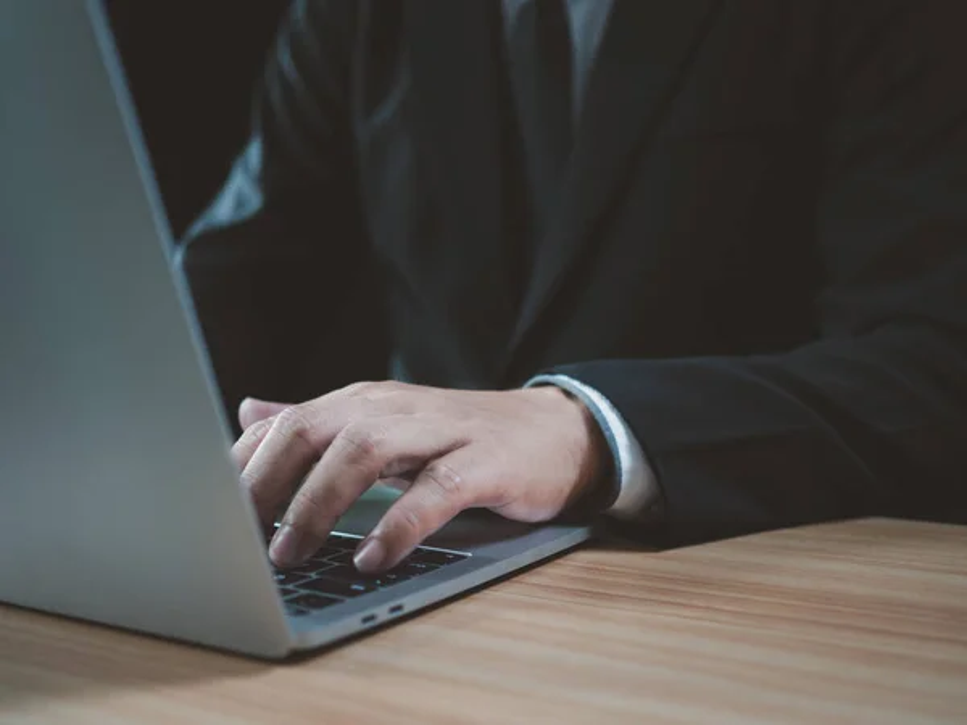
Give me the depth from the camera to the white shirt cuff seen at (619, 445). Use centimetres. 76.3 cm
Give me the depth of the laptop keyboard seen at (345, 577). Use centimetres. 66.4 cm
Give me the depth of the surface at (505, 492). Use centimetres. 72.2 cm
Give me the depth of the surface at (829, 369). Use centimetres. 85.0 cm
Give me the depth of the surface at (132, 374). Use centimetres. 55.5 cm
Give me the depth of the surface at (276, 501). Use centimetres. 70.8 cm
